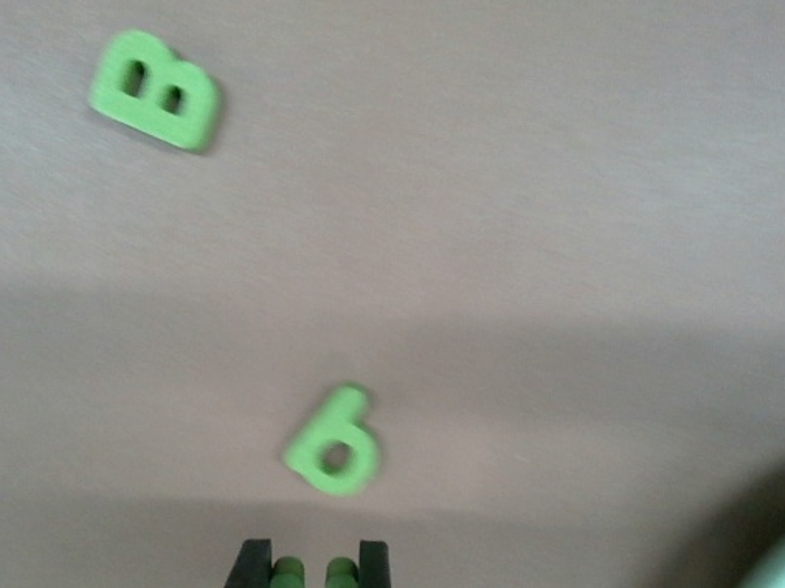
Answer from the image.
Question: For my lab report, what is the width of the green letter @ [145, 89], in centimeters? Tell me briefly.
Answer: The width across the green letter @ [145, 89] works out to 2.2 centimeters.

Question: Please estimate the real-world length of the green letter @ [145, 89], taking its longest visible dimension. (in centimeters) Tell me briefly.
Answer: The true length of the green letter @ [145, 89], not its pixel size, is 3.3 centimeters.

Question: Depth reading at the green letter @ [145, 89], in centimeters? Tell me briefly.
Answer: Looking through the camera, the green letter @ [145, 89] is about 17.3 centimeters away.

